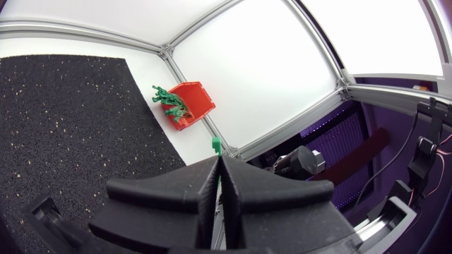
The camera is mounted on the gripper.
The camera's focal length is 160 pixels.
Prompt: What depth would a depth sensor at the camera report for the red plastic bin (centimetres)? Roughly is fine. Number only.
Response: 73

